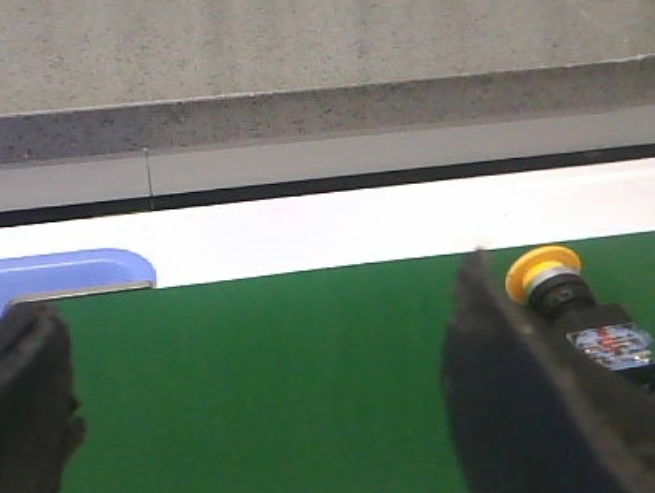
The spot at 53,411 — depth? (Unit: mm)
104 millimetres
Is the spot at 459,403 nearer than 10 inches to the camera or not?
yes
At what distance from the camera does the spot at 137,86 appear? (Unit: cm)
56.3 centimetres
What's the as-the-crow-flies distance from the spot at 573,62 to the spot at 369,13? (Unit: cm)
17.8 centimetres
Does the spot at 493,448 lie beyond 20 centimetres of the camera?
no
